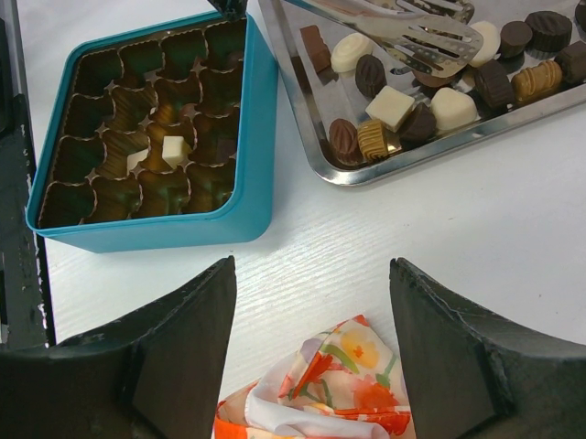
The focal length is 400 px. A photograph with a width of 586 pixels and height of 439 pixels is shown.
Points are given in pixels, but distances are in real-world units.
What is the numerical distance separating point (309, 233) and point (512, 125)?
0.537 feet

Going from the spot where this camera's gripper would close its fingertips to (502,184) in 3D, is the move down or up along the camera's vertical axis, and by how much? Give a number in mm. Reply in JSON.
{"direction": "up", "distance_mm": 42}

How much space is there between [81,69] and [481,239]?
37.4 cm

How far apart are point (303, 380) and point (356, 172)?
0.490 ft

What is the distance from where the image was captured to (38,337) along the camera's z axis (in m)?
0.35

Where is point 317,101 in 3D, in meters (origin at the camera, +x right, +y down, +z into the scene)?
(0.021, -0.101, 0.336)

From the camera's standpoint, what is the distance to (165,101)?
35.0 cm

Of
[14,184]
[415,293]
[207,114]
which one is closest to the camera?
[415,293]

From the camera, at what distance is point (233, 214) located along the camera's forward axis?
0.888 feet

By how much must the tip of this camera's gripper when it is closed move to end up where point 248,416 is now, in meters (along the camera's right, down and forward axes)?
(-0.033, 0.097, 0.080)

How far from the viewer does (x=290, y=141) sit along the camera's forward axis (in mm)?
334

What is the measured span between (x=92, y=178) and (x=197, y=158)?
0.289 ft

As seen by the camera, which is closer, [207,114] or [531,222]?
[531,222]

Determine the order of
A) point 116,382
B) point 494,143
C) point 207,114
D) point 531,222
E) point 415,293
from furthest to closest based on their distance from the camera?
point 207,114, point 494,143, point 531,222, point 415,293, point 116,382

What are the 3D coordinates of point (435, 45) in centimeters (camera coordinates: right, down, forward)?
(9.7, -11.8, 26.2)

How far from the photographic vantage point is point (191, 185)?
29.8 centimetres

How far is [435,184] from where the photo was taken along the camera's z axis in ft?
0.93

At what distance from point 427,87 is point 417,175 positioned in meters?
0.07

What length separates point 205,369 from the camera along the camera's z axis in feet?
0.36

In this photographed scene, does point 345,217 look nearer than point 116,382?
No

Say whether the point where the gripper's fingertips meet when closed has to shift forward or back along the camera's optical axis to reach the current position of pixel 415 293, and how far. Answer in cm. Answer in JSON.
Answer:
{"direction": "back", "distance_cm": 4.1}

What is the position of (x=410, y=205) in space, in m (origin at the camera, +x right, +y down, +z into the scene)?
(0.086, -0.010, 0.284)

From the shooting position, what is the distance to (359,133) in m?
0.28

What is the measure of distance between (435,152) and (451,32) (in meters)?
0.08

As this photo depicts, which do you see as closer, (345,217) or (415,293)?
(415,293)

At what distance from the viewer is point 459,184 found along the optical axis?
0.910ft

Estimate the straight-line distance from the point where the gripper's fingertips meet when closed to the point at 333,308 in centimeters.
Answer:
13.8
